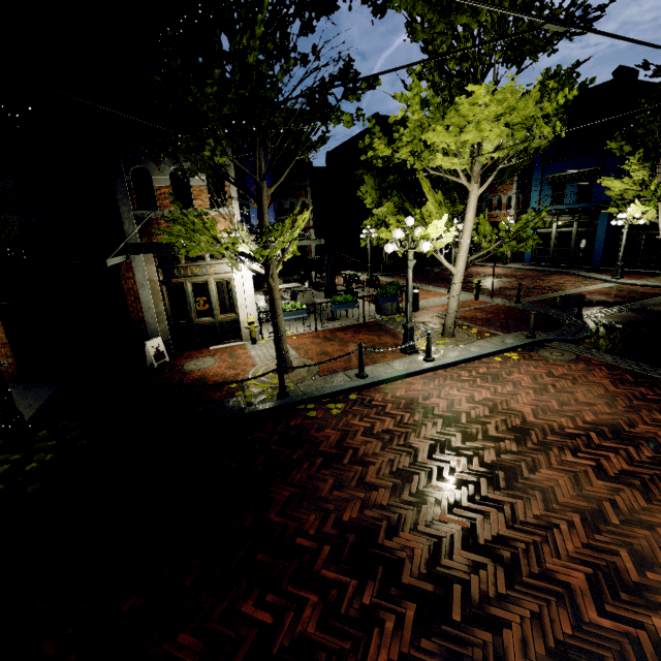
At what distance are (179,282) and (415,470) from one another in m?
8.75

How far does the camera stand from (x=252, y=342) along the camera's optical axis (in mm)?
10992

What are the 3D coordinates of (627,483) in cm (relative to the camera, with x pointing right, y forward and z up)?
(414, 461, -214)

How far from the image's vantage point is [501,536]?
3963 mm

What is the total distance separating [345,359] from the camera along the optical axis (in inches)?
367

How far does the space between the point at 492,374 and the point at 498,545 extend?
16.3 feet

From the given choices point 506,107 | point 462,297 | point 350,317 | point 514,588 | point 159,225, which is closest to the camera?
point 514,588

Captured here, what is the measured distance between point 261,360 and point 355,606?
6912 mm

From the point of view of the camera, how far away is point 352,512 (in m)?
4.42

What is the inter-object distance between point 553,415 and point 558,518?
2.67 meters

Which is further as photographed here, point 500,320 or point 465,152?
point 500,320

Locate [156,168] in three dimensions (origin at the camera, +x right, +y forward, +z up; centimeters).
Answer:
(-485, 920, 450)

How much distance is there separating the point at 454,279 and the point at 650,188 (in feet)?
44.0

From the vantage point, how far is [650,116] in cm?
1441

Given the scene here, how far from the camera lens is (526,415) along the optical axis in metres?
6.35

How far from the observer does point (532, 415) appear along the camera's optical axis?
20.8ft

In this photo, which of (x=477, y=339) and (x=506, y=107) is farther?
(x=477, y=339)

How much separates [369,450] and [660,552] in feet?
11.8

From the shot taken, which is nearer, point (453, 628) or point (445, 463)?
point (453, 628)

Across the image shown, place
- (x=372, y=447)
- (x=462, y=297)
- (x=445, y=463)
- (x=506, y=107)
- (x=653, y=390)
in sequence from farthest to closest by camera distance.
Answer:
1. (x=462, y=297)
2. (x=653, y=390)
3. (x=506, y=107)
4. (x=372, y=447)
5. (x=445, y=463)

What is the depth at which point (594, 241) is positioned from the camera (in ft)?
72.9

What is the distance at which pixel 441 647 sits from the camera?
2963mm

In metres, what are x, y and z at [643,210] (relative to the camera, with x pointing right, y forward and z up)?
(15.87, 16.73, 6.09)
